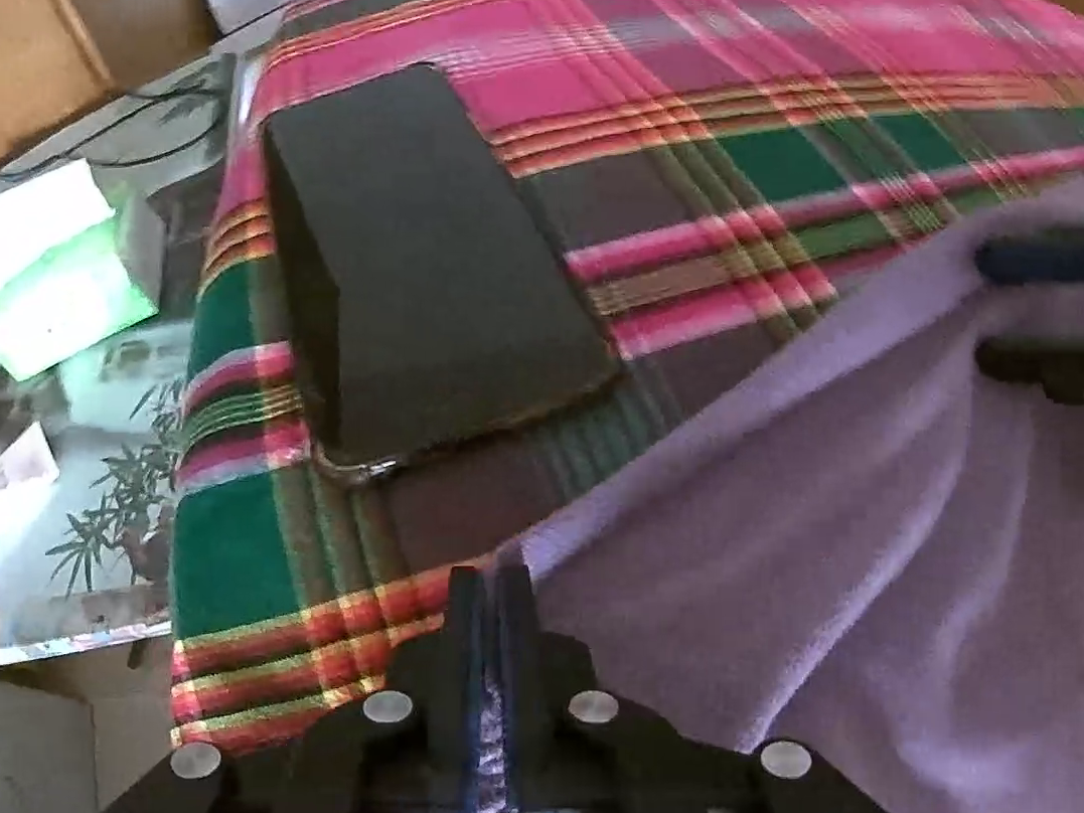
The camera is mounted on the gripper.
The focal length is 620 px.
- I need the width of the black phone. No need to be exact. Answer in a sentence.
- From the image, the width of the black phone is estimated at 8 cm.
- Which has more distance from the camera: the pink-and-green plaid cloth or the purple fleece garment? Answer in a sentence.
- Comparing the pink-and-green plaid cloth and the purple fleece garment, the more distant object is the pink-and-green plaid cloth.
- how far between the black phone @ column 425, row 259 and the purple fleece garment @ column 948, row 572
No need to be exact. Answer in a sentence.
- The Euclidean distance from the black phone to the purple fleece garment measures 17 cm.
